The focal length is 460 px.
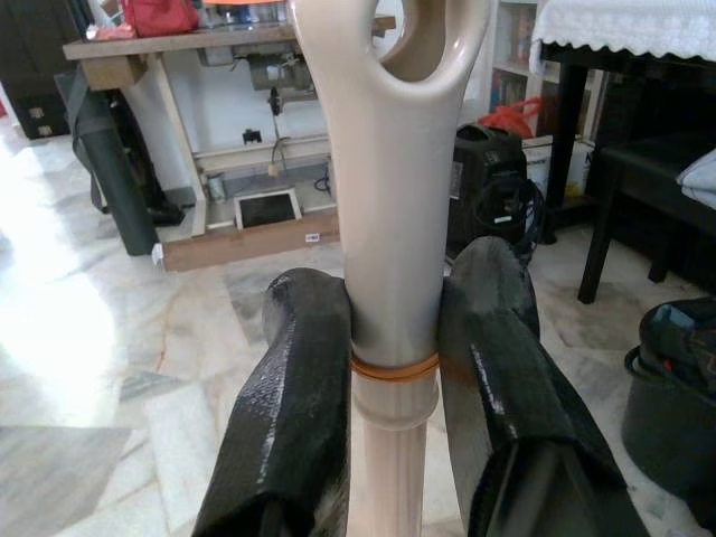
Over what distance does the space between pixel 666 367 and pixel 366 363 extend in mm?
866

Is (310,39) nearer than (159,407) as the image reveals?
Yes

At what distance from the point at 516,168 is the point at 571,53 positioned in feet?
1.059

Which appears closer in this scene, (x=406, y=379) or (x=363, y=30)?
(x=363, y=30)

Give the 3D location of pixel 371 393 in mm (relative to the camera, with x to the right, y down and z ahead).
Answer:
(2, 29, 106)

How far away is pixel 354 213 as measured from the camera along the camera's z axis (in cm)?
8.1

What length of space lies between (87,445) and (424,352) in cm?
116.1

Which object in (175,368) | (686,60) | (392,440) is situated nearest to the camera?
(392,440)

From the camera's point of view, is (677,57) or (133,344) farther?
(133,344)

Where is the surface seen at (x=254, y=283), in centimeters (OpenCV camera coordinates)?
(-35.0, 5.1, 147.7)

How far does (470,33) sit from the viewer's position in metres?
0.068

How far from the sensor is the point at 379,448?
12.3cm

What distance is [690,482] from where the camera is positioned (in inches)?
32.08

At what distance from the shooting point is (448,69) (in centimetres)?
6.9

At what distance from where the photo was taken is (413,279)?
87 mm

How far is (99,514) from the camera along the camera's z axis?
87.8 centimetres

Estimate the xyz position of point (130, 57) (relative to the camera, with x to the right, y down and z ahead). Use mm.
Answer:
(-703, -637, 1372)

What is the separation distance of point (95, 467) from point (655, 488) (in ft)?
3.687

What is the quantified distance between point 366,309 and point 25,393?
4.568 feet

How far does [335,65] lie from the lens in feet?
0.213

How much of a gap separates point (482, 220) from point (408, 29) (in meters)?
1.306

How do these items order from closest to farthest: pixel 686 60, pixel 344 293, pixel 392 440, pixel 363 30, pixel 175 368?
pixel 363 30, pixel 344 293, pixel 392 440, pixel 686 60, pixel 175 368

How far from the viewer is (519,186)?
1288 millimetres
